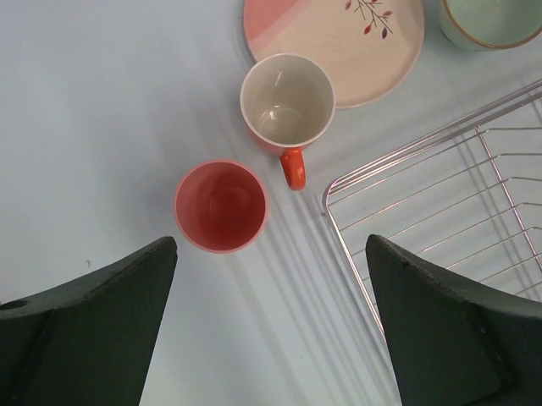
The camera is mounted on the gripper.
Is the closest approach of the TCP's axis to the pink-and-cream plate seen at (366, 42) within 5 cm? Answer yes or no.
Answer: No.
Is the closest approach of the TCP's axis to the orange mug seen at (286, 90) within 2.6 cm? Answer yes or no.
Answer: No.
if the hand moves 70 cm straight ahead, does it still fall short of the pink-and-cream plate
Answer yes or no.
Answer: No.
